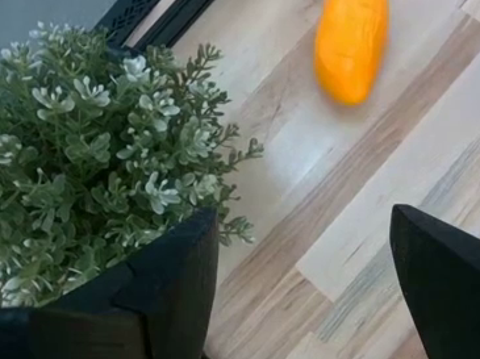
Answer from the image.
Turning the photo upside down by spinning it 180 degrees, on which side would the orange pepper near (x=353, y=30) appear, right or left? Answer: Left
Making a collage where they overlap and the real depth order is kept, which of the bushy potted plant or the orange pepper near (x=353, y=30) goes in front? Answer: The bushy potted plant
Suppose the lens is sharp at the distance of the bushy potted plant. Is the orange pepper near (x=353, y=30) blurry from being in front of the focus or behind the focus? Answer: Behind the focus
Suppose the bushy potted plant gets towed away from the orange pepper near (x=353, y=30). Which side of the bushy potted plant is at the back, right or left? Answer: Right
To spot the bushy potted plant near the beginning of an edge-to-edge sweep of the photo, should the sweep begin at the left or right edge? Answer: Left
